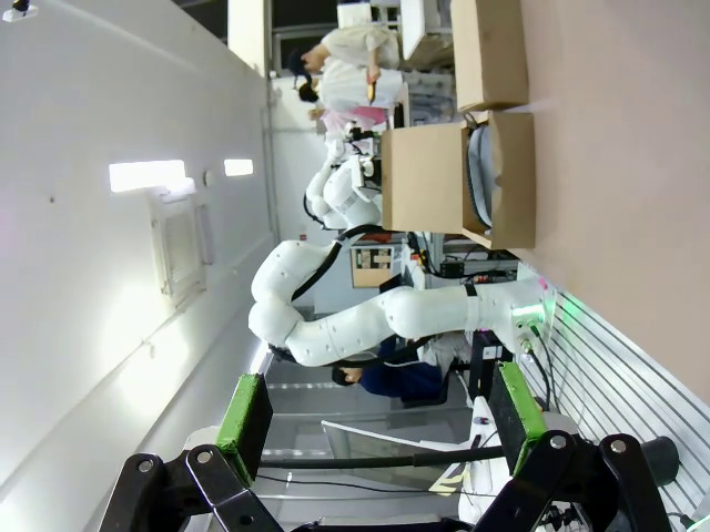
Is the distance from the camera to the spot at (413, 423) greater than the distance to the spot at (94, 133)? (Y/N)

Y

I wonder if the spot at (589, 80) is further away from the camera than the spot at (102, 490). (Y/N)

N

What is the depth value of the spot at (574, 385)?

0.77 m

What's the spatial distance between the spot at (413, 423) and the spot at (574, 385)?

3.34 m

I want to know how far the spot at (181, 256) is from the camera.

3.07 m

